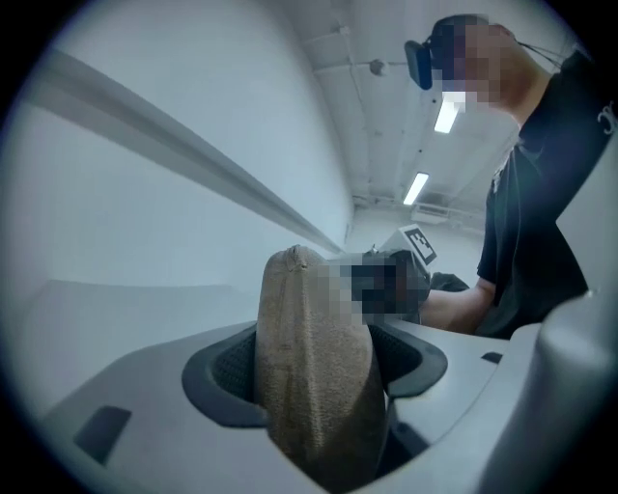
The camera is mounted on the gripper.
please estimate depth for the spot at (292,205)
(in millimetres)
Looks like 1363 mm.

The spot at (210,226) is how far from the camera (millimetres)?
Approximately 801 mm.

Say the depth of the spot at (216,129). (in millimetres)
The spot at (216,129) sits about 552 mm away.

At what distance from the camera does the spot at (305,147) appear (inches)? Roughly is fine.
Its depth is about 54 in.

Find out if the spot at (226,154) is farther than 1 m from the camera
No.

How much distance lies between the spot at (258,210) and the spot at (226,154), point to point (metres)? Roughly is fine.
My estimate is 0.55 m.

